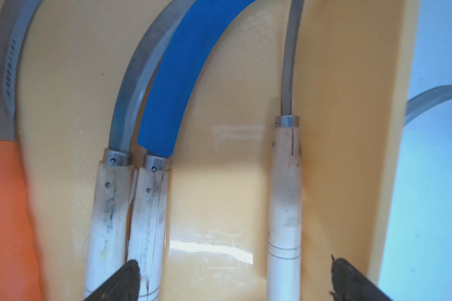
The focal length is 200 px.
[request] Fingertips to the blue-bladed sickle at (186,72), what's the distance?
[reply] 0.105 m
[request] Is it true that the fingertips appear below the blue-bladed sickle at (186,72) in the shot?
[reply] yes
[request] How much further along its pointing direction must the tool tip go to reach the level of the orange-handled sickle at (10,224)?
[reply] 0.031 m
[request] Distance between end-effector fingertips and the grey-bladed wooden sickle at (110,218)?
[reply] 0.079 m
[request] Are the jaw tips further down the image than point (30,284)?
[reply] no
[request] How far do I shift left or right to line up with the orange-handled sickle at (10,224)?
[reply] 0.136 m left
